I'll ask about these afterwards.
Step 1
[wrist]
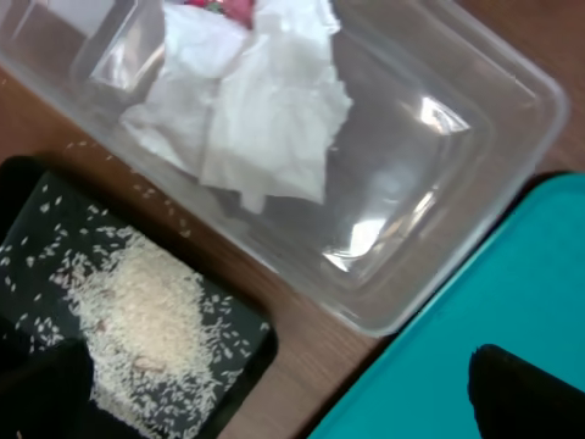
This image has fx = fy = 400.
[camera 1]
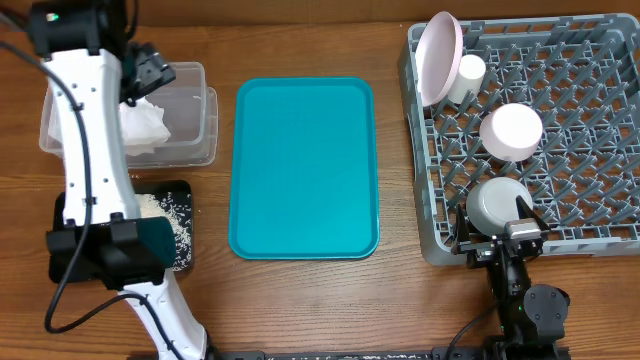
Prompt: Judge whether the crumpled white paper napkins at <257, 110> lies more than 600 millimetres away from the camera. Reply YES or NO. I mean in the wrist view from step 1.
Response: NO

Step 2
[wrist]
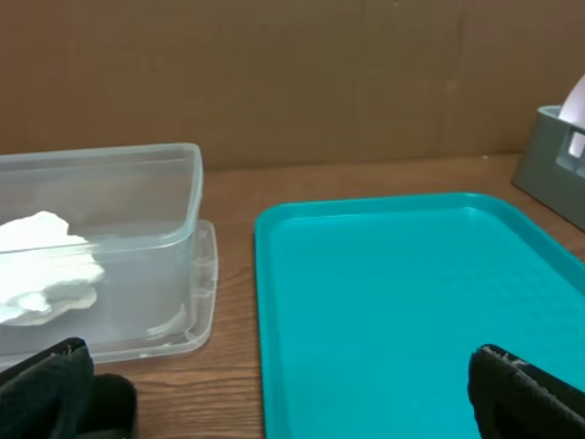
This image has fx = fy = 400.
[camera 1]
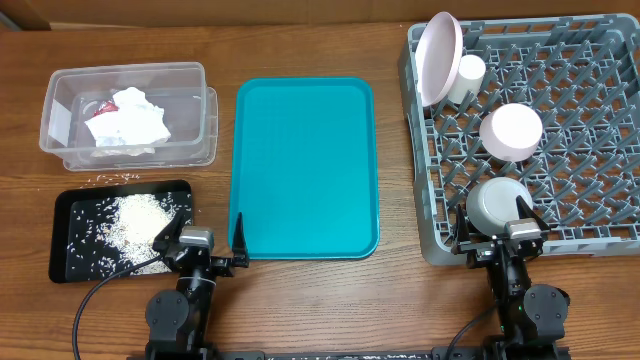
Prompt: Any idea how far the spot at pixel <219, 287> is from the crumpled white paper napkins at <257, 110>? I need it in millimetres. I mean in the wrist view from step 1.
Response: 161 millimetres

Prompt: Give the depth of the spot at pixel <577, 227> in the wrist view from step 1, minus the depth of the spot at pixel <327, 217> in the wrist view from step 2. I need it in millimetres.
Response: -145 millimetres

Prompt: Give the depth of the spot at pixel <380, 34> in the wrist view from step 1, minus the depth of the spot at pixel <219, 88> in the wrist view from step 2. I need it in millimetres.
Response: -230 millimetres

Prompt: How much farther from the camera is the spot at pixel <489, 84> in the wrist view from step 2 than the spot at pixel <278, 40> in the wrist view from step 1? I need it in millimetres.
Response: 316 millimetres

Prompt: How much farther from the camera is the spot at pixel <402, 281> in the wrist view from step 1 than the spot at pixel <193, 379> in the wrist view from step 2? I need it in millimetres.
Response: 58 millimetres

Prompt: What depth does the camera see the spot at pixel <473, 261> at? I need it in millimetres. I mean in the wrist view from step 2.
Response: 404 millimetres

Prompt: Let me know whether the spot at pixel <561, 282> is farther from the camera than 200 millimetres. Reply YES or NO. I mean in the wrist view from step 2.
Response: YES

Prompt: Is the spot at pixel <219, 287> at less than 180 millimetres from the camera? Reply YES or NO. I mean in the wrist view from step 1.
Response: NO

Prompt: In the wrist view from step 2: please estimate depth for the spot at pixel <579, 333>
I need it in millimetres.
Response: 320 millimetres

